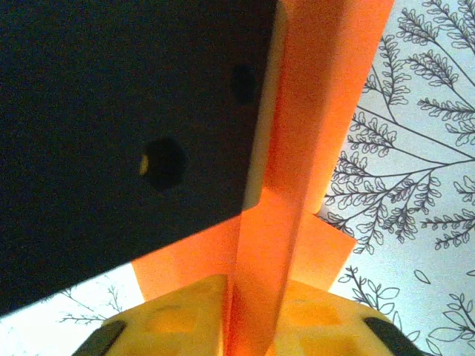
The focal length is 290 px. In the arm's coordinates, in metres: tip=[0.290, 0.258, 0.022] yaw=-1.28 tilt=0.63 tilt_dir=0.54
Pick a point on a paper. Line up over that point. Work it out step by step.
Paper: pixel (399, 196)
Where the gripper would land: (243, 288)
Offset right in the image ≈ 0.052 m
Offset up in the image ≈ 0.028 m
Image right, in the arm's axes = (cos(yaw), sin(yaw)) = (cos(-1.28), sin(-1.28)) = (0.287, -0.958)
Image up, in the arm's axes = (-sin(yaw), cos(yaw)) = (0.958, 0.287)
Move = offset right * image right + offset up * image up = 0.052 * (0.287, -0.958) + 0.028 * (0.958, 0.287) = (0.042, -0.042) m
Goal = tip + move = (0.290, 0.258) + (0.042, -0.042) = (0.332, 0.216) m
Length of the move = sqrt(0.042^2 + (-0.042)^2) = 0.059 m
Lined up before moving (within 0.02 m)? 0.059 >= 0.02, so no
